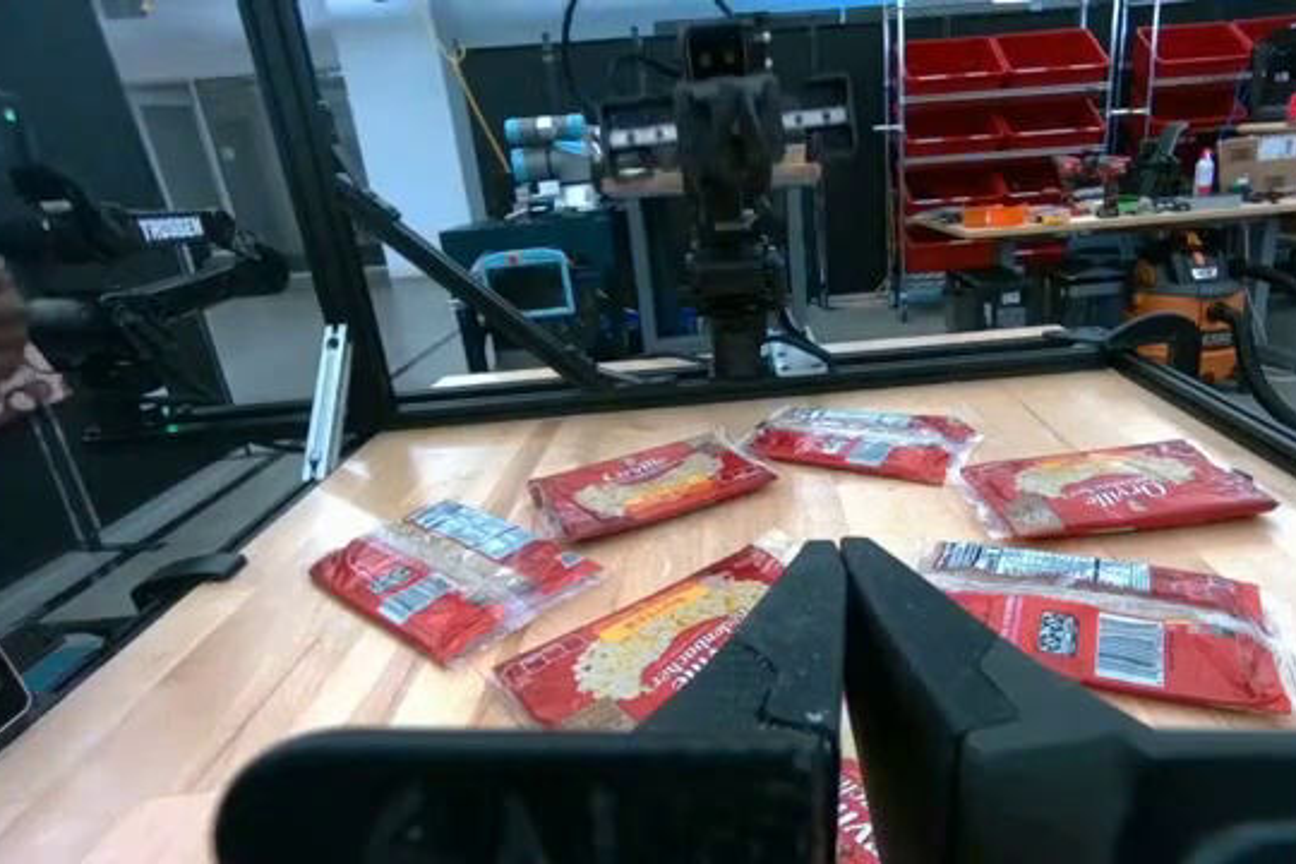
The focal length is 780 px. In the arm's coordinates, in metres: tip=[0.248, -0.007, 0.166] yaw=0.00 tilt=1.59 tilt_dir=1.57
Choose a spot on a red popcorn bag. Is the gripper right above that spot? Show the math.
Red popcorn bag: pixel (613, 495)
Spot straight below the gripper: below the picture
Gap right in the picture ≈ -0.121 m
Gap up in the picture ≈ 0.386 m
Picture right, in the arm's axes = (cos(yaw), sin(yaw)) = (cos(0.00), sin(0.00)) = (1.000, 0.000)
Picture up, in the arm's axes = (-sin(yaw), cos(yaw)) = (0.000, 1.000)
Move = gap right × picture right + gap up × picture up = -0.121 × (1.000, 0.000) + 0.386 × (0.000, 1.000) = (-0.121, 0.386) m
New position = tip + move = (0.248, -0.007) + (-0.121, 0.386) = (0.127, 0.379) m
Length of the move = √((-0.121)² + 0.386²) = 0.405 m
Lined up (within 0.02 m)? 0.405 ≥ 0.02, so no
